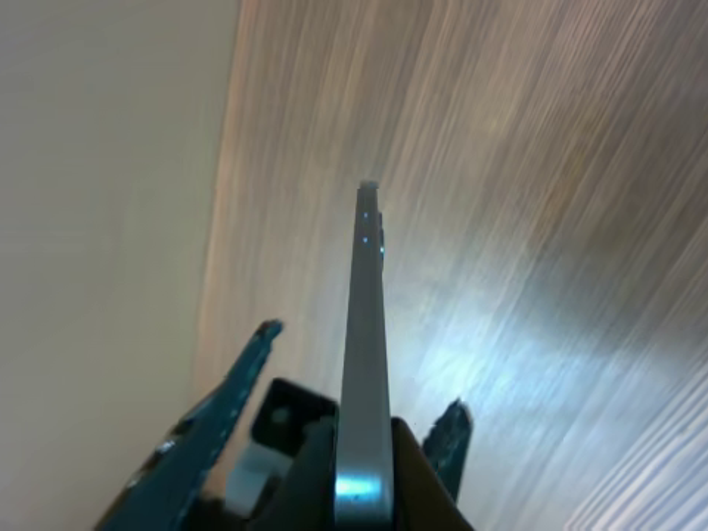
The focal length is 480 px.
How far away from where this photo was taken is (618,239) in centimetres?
31.9

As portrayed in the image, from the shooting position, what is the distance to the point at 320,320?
53.0 centimetres

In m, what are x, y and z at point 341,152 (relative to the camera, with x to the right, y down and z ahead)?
(-0.012, -0.108, 0.460)

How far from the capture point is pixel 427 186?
1.334ft

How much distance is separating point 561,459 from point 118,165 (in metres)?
0.498

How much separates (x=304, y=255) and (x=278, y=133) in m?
0.133

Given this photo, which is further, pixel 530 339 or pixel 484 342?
pixel 484 342

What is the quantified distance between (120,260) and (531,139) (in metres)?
0.456

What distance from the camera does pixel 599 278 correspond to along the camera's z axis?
33.2cm

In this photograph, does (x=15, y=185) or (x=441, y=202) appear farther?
(x=15, y=185)

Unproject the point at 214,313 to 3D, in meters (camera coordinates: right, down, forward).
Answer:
(-0.193, 0.066, 0.668)

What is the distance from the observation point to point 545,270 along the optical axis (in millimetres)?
356

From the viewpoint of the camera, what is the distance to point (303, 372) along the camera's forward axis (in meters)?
0.570

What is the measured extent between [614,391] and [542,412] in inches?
2.38

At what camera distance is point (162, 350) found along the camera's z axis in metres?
0.676

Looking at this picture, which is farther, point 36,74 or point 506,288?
point 36,74

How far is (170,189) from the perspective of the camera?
55.7 cm

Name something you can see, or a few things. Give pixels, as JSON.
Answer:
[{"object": "phone", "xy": [368, 295]}]
